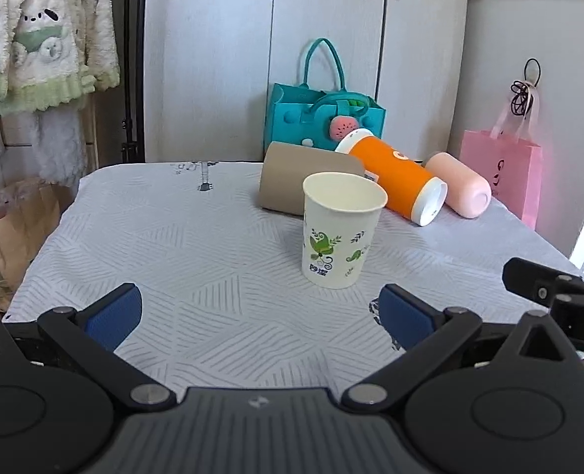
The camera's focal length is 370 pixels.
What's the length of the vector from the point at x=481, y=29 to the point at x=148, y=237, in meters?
1.279 meters
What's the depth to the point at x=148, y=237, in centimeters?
33.4 centimeters
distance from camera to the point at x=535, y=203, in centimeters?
85.9 centimeters
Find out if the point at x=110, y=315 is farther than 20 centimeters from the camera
no
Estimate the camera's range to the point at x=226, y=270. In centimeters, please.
30.8 centimeters
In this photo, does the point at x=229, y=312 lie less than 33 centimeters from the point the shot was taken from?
yes
